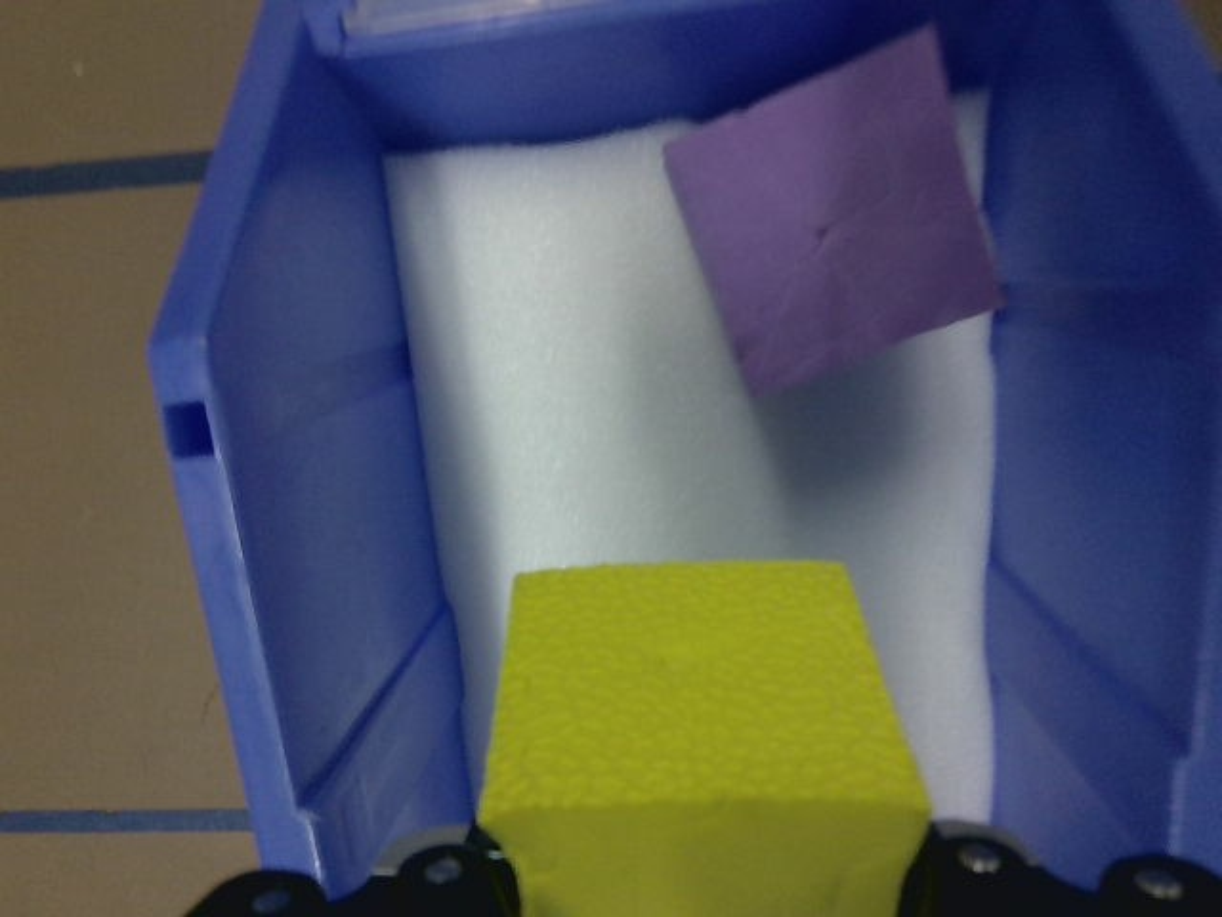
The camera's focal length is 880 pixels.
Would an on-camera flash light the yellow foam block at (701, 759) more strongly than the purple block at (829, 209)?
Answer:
yes
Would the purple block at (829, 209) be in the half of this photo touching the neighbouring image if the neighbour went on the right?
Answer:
yes
